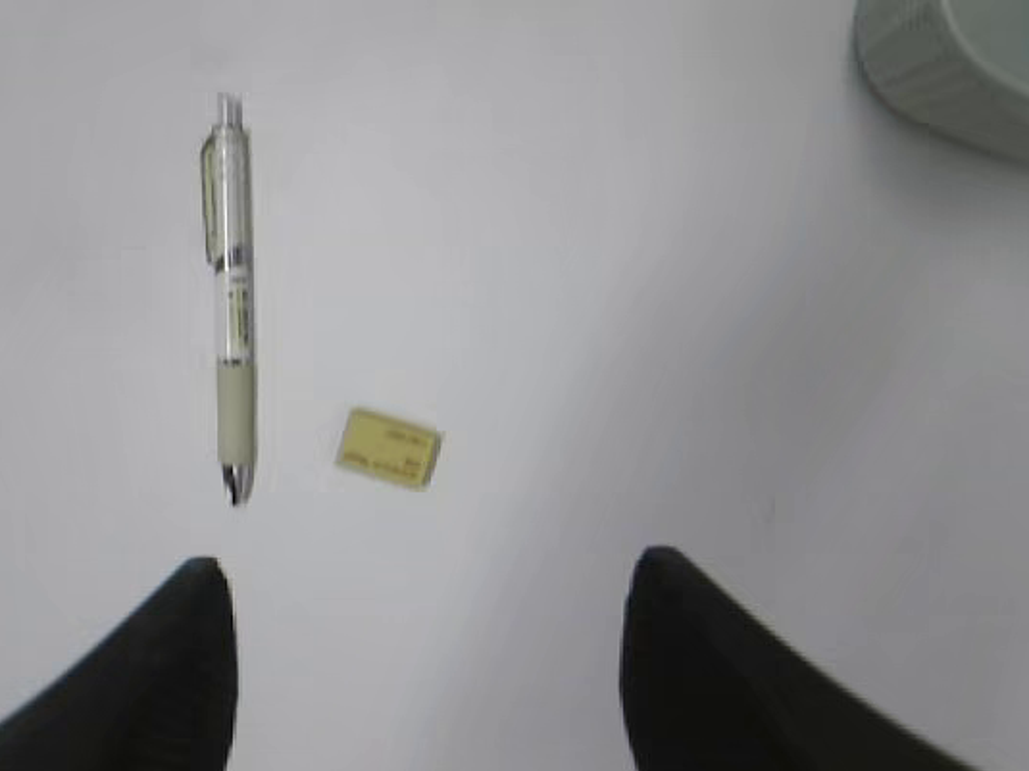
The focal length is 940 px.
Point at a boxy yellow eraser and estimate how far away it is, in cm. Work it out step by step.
Position in the image: (391, 450)
Edges: (345, 436), (433, 463)
Apparent size = √((433 − 345)² + (463 − 436)²) = 92 px
Physical size ≈ 3.2 cm
Depth = focal length × physical size ÷ apparent size = 940 × 3.2 ÷ 92 = 32.7 cm
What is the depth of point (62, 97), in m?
0.329
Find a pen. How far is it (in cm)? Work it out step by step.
Position in the image: (225, 152)
Edges: (223, 95), (237, 504)
Apparent size = √((237 − 223)² + (504 − 95)²) = 409 px
Physical size ≈ 14.3 cm
Depth = focal length × physical size ÷ apparent size = 940 × 14.3 ÷ 409 = 32.9 cm
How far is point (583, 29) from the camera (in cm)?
31.7
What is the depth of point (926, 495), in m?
0.334
